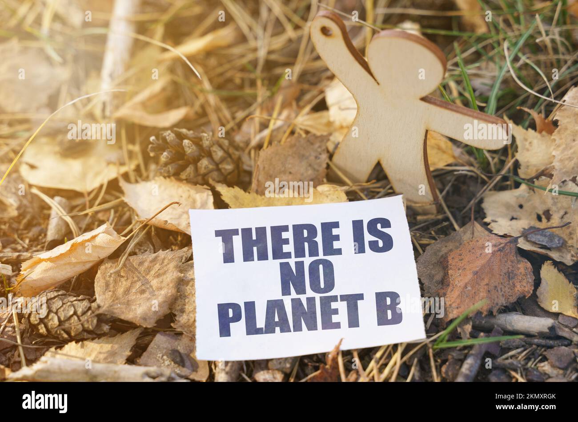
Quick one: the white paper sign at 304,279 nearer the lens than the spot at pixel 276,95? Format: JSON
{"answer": true}
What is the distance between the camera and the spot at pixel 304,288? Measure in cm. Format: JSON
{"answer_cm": 24.4}
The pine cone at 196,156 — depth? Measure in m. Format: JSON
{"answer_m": 0.262}
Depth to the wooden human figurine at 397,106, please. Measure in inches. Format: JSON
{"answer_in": 9.5}
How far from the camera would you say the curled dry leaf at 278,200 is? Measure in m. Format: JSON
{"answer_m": 0.255}
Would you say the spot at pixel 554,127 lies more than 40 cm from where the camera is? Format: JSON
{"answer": false}
